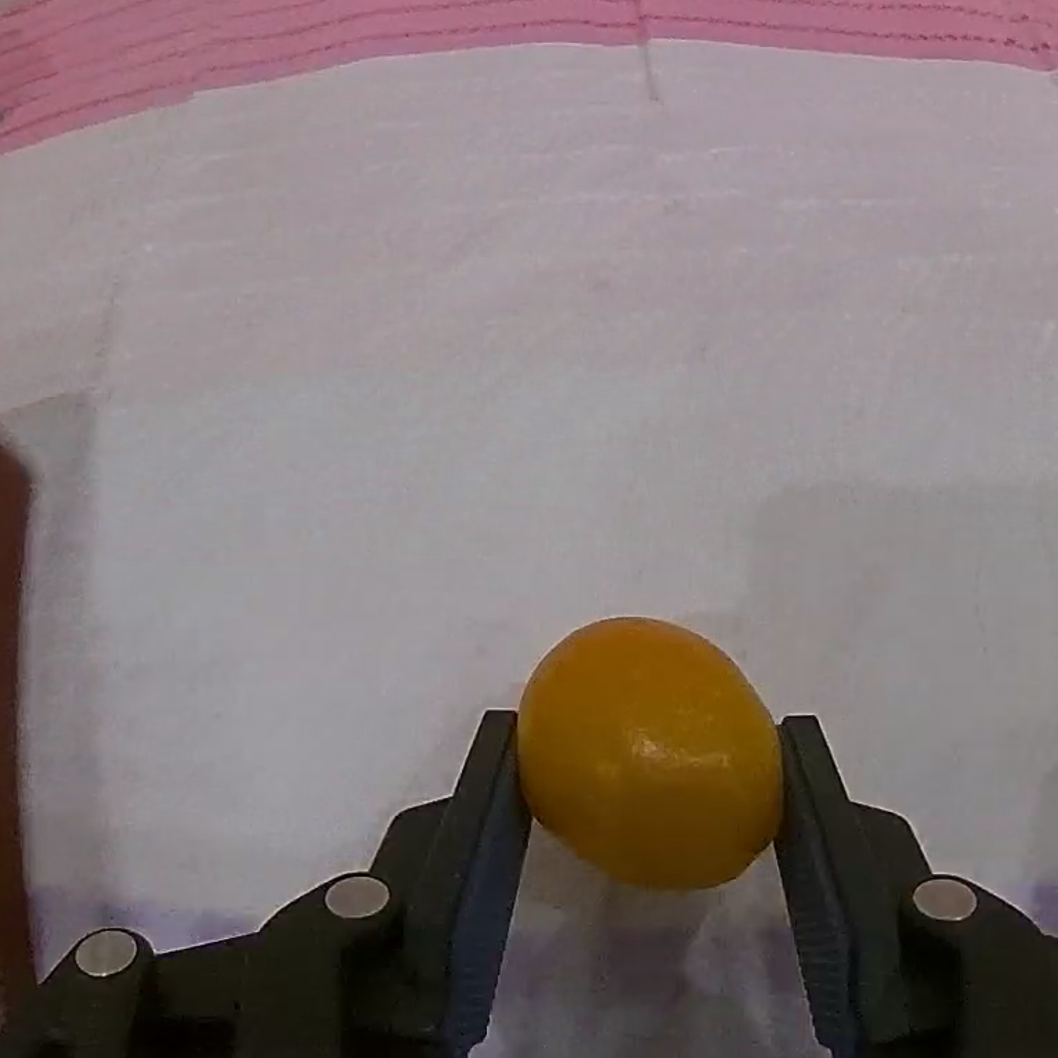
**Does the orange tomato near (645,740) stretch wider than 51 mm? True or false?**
false

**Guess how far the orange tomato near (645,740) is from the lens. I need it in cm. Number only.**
10.0

